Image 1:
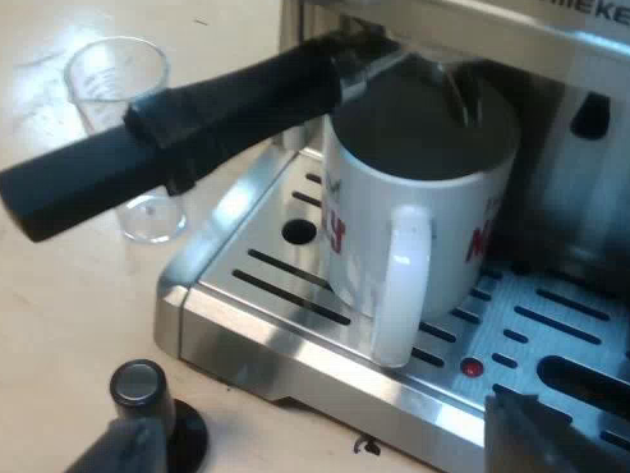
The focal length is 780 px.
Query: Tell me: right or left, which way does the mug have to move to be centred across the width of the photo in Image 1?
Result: Left
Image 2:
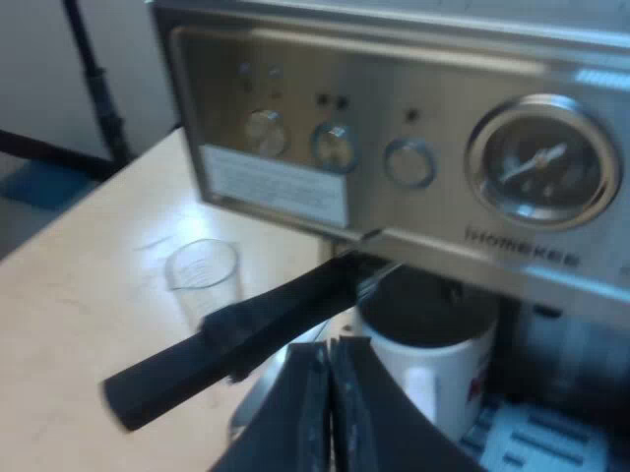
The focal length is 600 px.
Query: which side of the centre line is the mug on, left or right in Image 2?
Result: Right
